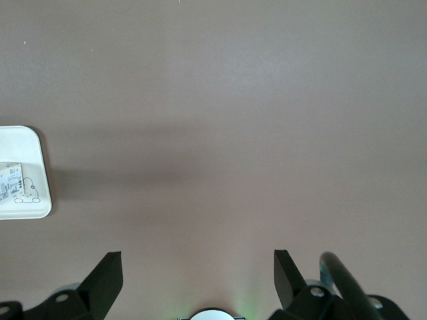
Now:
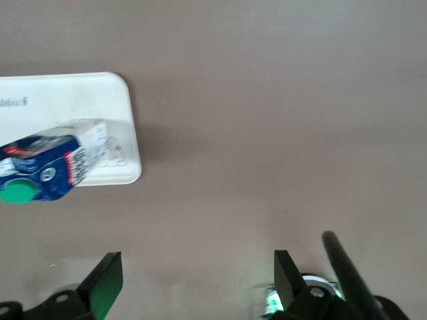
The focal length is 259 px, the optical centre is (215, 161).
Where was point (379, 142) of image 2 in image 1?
[255, 184]
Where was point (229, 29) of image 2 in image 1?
[119, 94]
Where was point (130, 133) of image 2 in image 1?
[42, 174]
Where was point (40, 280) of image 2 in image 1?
out of view
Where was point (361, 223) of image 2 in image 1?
[256, 258]
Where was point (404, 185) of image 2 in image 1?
[286, 222]
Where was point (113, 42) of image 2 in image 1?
[28, 103]
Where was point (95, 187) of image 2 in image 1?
[12, 221]
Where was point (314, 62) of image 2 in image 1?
[189, 119]
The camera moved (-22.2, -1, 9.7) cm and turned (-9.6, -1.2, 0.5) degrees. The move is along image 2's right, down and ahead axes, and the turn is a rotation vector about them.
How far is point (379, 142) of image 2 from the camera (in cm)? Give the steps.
In image 1: (255, 184)
Lens distortion: small
Corrected for the turn = (255, 184) rotated by (9.6, 1.2, -0.5) degrees = (261, 140)
Shift in x = 261 − 379 = -118 px
Pixels from centre = 261 − 215 = 46 px
Depth = (focal length × move right − pixels from centre × move ahead) ÷ shift = (259 × (-22.2) − 46 × 9.7) ÷ (-118) = (-5749.8 − 446.2) ÷ (-118) = -6196 ÷ (-118) = 52.5 cm
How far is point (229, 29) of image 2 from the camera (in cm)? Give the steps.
In image 1: (119, 94)
Lens distortion: small
Corrected for the turn = (119, 94) rotated by (9.6, 1.2, -0.5) degrees = (119, 47)
Shift in x = 119 − 229 = -110 px
Pixels from centre = 119 − 215 = -96 px
Depth = (focal length × move right − pixels from centre × move ahead) ÷ shift = (259 × (-22.2) − (-96) × 9.7) ÷ (-110) = (-5749.8 − (-931.2)) ÷ (-110) = -4818.6 ÷ (-110) = 43.8 cm
